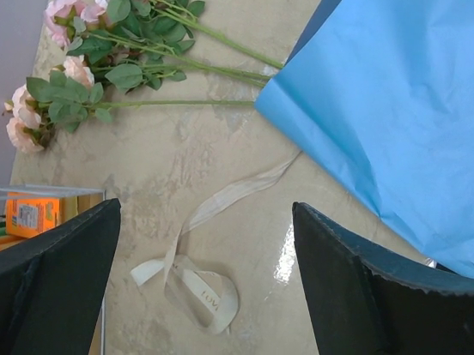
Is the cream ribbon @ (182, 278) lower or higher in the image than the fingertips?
Lower.
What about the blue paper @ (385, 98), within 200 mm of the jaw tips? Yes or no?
No.
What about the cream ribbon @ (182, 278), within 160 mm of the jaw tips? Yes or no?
No.
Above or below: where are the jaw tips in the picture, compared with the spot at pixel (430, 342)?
Above.
